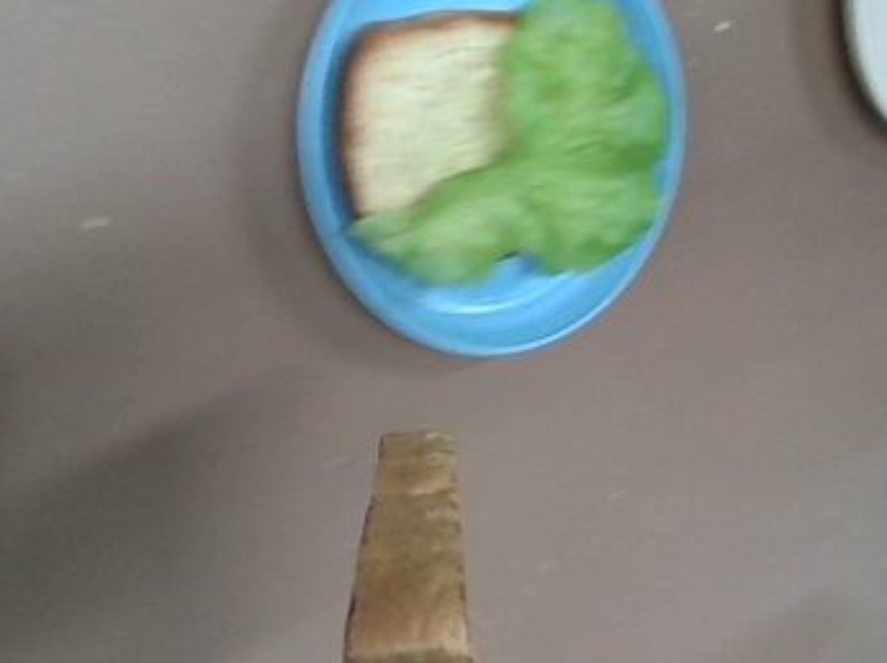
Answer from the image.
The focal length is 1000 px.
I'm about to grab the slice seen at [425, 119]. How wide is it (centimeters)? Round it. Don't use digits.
eight centimetres
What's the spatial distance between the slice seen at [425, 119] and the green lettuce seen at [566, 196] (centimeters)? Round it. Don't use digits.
eight centimetres
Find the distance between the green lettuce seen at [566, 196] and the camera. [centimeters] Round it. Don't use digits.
forty-eight centimetres
